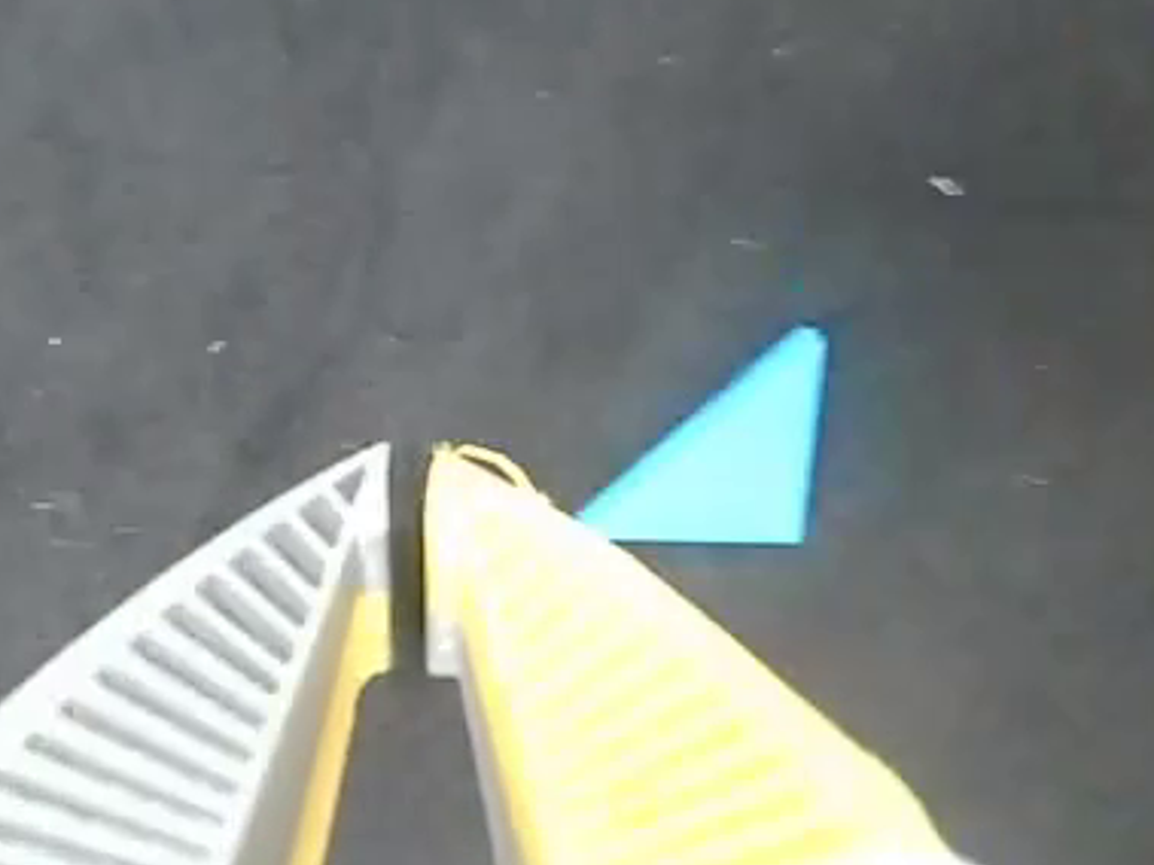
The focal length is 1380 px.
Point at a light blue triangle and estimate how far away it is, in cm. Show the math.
Position in the image: (726, 452)
Edge pixels: (692, 415), (800, 543)
Size in pixels = √((800 - 692)² + (543 - 415)²) = 167 px
Real size ≈ 2.6 cm
Distance = focal length × real size / size in pixels = 1380 × 2.6 / 167 = 21.5 cm
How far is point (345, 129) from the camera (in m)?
0.200
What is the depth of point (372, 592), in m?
0.119
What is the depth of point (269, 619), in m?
0.105
